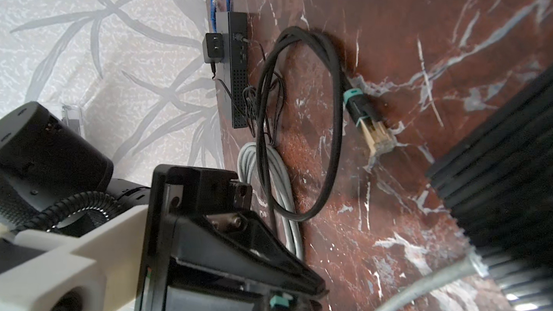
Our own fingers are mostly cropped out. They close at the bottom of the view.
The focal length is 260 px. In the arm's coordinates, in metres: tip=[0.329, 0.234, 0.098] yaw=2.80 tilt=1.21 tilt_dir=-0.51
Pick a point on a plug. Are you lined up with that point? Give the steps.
Plug: at (366, 118)
Where the gripper would land if lowered vertically: (449, 250)
Offset right in the picture ≈ -0.053 m
Offset up in the picture ≈ 0.051 m
Picture right, in the arm's axes = (cos(yaw), sin(yaw)) = (cos(2.80), sin(2.80)) = (-0.942, 0.335)
Picture up, in the arm's axes = (-sin(yaw), cos(yaw)) = (-0.335, -0.942)
Move = offset right × picture right + offset up × picture up = -0.053 × (-0.942, 0.335) + 0.051 × (-0.335, -0.942) = (0.033, -0.066) m
Target = tip + move = (0.329, 0.234) + (0.033, -0.066) = (0.362, 0.168) m
Distance to move = √(0.033² + (-0.066)²) = 0.074 m
Lined up (within 0.02 m)? 0.074 ≥ 0.02, so no
